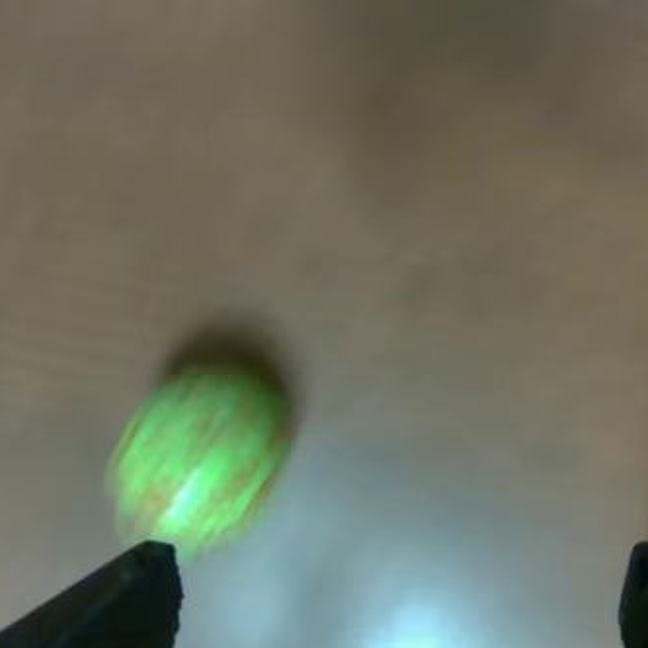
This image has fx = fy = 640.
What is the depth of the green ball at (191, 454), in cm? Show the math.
True span ≈ 5.8 cm
Opposite edges: (129, 423), (268, 493)
Span in pixels = sqrt((268 - 129)^2 + (493 - 423)^2) = 156 px
Distance from the camera = focal length * true span / span in pixels = 640 * 5.8 / 156 = 23.8 cm
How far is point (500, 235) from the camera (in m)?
0.29
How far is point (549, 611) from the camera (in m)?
0.30
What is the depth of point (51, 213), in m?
0.29
